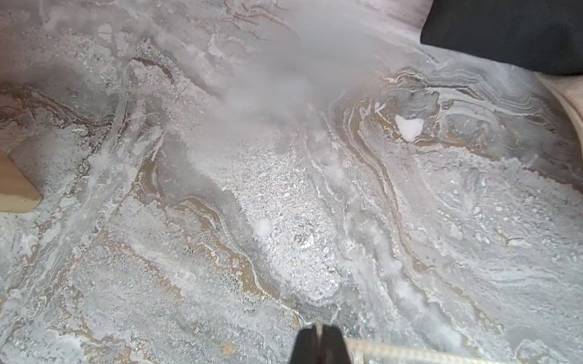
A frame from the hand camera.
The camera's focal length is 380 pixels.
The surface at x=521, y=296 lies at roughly 25 cm from the camera.
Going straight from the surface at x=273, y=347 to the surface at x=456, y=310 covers 12 cm.
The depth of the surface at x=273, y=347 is 27 cm.
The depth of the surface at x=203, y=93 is 29 cm.
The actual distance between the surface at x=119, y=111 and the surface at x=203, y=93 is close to 7 cm.
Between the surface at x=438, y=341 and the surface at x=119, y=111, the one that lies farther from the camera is the surface at x=119, y=111.
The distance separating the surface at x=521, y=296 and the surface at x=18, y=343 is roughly 34 cm.
